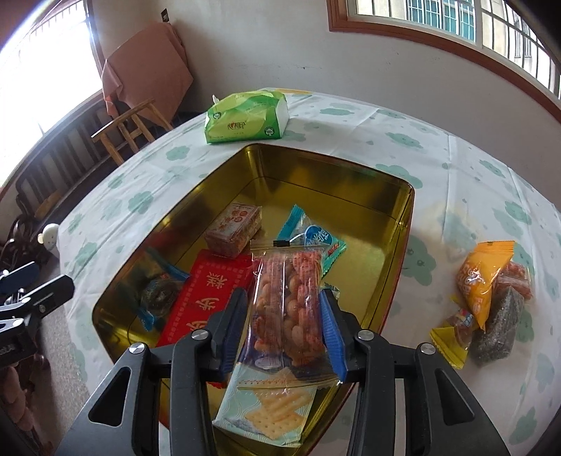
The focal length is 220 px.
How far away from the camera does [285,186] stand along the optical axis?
0.238 metres

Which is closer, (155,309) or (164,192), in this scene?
(155,309)

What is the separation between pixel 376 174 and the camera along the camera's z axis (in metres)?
0.169

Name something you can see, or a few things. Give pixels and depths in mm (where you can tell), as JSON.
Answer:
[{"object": "peanut packet", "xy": [288, 302], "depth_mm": 123}, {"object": "gold tin", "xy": [403, 225]}]

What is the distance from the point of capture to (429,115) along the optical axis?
731 millimetres

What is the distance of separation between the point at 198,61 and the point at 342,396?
91.22 inches

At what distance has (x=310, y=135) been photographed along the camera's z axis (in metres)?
0.317

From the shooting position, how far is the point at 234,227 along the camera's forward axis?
6.82 inches

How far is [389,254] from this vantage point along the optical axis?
175mm

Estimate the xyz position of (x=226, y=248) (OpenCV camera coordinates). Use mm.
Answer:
(-45, 9, 174)

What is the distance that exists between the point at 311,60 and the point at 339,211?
1229 millimetres

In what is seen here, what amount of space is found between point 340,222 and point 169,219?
6.13 inches

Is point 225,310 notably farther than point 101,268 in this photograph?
No

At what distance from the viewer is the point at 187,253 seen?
0.645 feet

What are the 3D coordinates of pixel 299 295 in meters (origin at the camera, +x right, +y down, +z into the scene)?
(0.010, 0.034, 0.124)

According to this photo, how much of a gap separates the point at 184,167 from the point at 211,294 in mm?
236

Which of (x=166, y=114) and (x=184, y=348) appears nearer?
(x=184, y=348)

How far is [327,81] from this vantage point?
3.196ft
